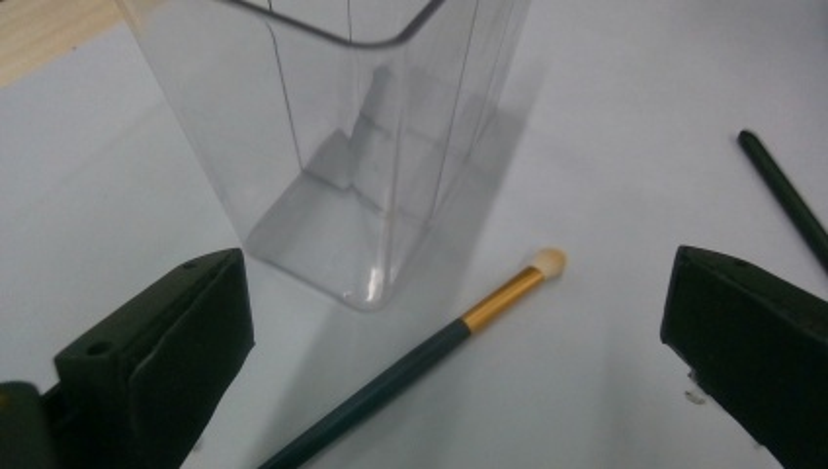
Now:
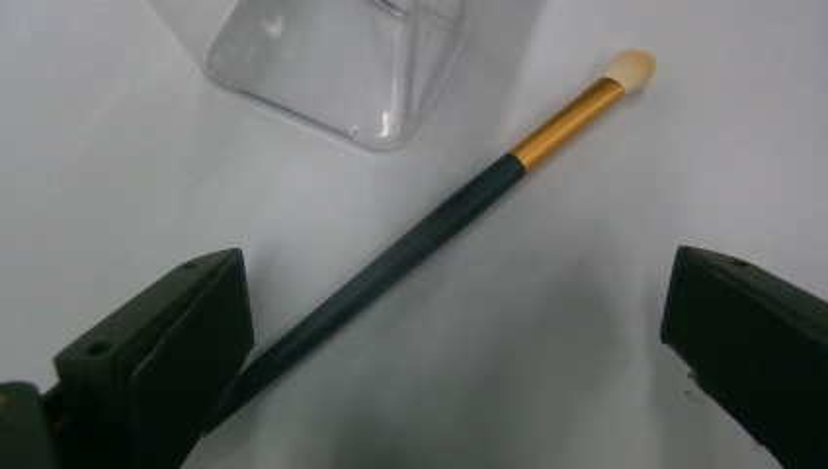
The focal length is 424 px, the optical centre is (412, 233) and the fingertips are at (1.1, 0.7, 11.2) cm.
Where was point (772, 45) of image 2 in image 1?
[653, 249]
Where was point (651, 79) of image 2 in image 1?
[564, 269]
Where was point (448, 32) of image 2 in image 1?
[419, 228]
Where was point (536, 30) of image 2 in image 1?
[482, 230]
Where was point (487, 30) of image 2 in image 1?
[447, 228]
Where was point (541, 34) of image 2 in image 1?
[486, 232]
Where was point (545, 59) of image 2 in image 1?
[490, 251]
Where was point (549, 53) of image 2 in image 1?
[492, 246]
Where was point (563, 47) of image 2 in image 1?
[502, 243]
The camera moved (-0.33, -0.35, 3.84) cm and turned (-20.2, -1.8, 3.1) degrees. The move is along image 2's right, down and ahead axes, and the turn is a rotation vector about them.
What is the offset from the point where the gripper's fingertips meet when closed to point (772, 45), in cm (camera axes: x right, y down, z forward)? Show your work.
Match in image 1: (653, 249)
Lens distortion: small
With the camera's turn undone = (653, 249) rotated by (20.2, 1.8, -3.1) degrees = (682, 79)
Parallax in x = 682 - 772 = -90 px
Pixels from centre = 682 - 412 = 270 px
Depth = (focal length · move right - pixels from centre · move ahead) / parallax = (424 · (-0.33) - 270 · 3.84) / (-90) = (-139.92 - 1036.8) / (-90) = -1176.72 / (-90) = 13.1 cm
Right of the camera = (x - centre x) · depth / focal length = (772 - 412) · 13.1 / 424 = 11.1 cm
Down from the camera = (y - centre y) · depth / focal length = (45 - 233) · 13.1 / 424 = -5.8 cm
From the fingertips = (right, down, depth) - fingertips = (11.1, -5.8, 13.1) - (1.1, 0.7, 11.2) = (10.0, -6.5, 1.9) cm
Between the fingers? no
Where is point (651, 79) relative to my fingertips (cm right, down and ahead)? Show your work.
Match in image 1: (564, 269)
Lens distortion: small
With the camera's turn undone = (564, 269) rotated by (20.2, 1.8, -3.1) degrees = (583, 107)
Parallax in x = 583 - 651 = -68 px
Pixels from centre = 583 - 412 = 171 px
Depth = (focal length · move right - pixels from centre · move ahead) / parallax = (424 · (-0.33) - 171 · 3.84) / (-68) = (-139.92 - 656.64) / (-68) = -796.56 / (-68) = 11.7 cm
Right of the camera = (x - centre x) · depth / focal length = (651 - 412) · 11.7 / 424 = 6.6 cm
Down from the camera = (y - centre y) · depth / focal length = (79 - 233) · 11.7 / 424 = -4.2 cm
From the fingertips = (right, down, depth) - fingertips = (6.6, -4.2, 11.7) - (1.1, 0.7, 11.2) = (5.5, -4.9, 0.5) cm
Between the fingers? no
